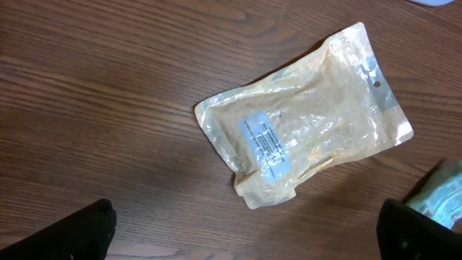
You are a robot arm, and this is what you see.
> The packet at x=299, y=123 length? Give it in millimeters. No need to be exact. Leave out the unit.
221
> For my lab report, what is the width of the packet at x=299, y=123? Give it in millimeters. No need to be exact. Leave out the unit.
132
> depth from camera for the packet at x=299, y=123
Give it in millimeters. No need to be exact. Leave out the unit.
262
